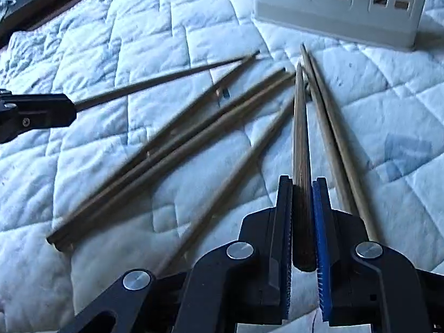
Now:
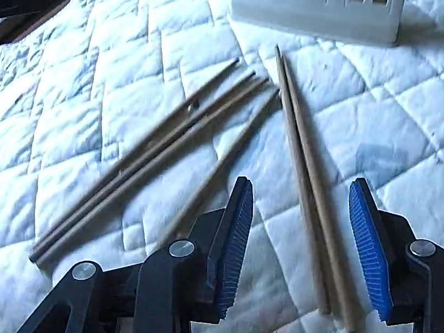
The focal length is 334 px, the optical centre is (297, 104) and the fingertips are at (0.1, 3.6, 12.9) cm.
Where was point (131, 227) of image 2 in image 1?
[161, 209]
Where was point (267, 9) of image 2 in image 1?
[292, 10]
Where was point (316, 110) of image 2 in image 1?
[344, 104]
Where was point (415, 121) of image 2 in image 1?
[436, 116]
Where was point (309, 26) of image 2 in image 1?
[332, 28]
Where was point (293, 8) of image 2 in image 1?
[318, 10]
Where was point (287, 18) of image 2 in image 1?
[311, 19]
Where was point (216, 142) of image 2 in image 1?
[248, 129]
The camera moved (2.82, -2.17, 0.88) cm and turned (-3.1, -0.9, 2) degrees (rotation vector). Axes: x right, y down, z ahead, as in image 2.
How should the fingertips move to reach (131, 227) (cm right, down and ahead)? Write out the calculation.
Match in image 1: (161, 209)
Lens distortion: too large to triangulate
Estimated depth ≈ 18.9 cm
Right of the camera ≈ -10.9 cm
Down from the camera ≈ 8.1 cm
Offset = (right, down, depth) - fingertips = (-10.9, 8.1, 18.9) - (0.1, 3.6, 12.9) = (-11.0, 4.5, 6.0) cm
Between the fingers? no
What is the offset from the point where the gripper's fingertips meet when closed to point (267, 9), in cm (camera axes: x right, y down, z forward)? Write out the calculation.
Match in image 1: (292, 10)
Lens distortion: small
Without the rotation = (292, 10) rotated by (3.1, 0.9, -2) degrees = (294, -10)
Shift in x = 294 - 267 = 27 px
Pixels from centre = 294 - 297 = -3 px
Depth = (focal length * move right - pixels from centre * move ahead) / shift = (334 * 2.82 - (-3) * 0.88) / 27 = (941.88 - (-2.64)) / 27 = 944.52 / 27 = 35.0 cm
Right of the camera ≈ -3.3 cm
Down from the camera ≈ -10.2 cm
Offset = (right, down, depth) - fingertips = (-3.3, -10.2, 35.0) - (0.1, 3.6, 12.9) = (-3.4, -13.8, 22.1) cm
Between the fingers? no
